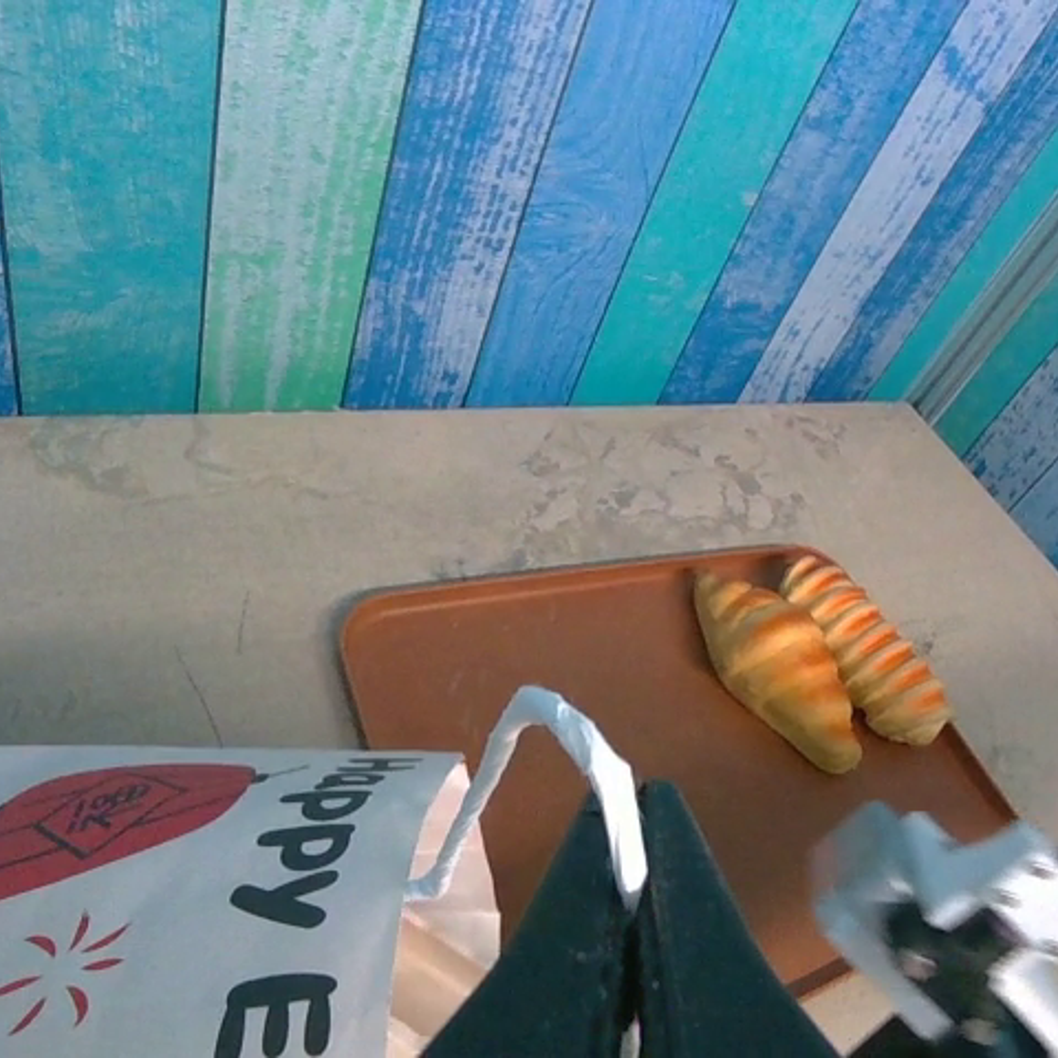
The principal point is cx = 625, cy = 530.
Where is the ridged fake bread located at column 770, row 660 located with respect to the camera? Answer as x, y, z in mm, with axes x right, y down, z forward.
(87, 78, 518)
